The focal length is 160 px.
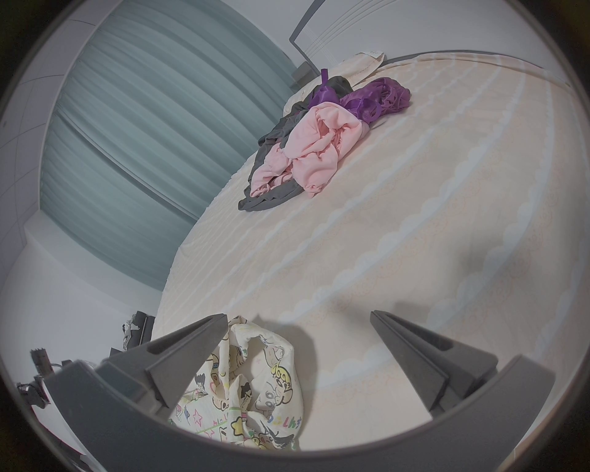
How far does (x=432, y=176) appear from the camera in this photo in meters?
0.134

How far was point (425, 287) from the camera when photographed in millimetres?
100

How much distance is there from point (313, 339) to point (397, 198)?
17.5 cm

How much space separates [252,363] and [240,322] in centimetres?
5.9

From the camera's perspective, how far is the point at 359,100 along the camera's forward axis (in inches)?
8.93

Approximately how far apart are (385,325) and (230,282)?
0.978 ft

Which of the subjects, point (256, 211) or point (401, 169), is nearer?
point (401, 169)

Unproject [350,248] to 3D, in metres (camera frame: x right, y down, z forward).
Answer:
(0.061, 0.013, 0.168)

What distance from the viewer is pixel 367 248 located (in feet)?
0.505

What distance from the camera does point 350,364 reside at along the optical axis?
107mm

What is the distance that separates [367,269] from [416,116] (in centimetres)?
28.0

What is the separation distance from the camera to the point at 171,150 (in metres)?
1.104

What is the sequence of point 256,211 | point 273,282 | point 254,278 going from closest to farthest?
1. point 273,282
2. point 254,278
3. point 256,211

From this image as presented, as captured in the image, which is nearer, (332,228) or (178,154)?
(332,228)

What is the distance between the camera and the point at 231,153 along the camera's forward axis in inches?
50.96

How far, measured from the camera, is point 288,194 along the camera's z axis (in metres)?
0.310

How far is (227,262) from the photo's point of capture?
0.363 meters

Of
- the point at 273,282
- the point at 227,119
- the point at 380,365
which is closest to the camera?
the point at 380,365

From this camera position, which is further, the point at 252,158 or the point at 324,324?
the point at 252,158

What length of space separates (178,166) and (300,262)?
163.1cm

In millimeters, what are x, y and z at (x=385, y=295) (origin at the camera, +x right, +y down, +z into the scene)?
(78, 50, 120)

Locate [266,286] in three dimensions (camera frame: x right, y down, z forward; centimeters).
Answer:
(-4.1, 7.4, 22.7)

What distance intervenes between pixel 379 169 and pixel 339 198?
0.230 ft
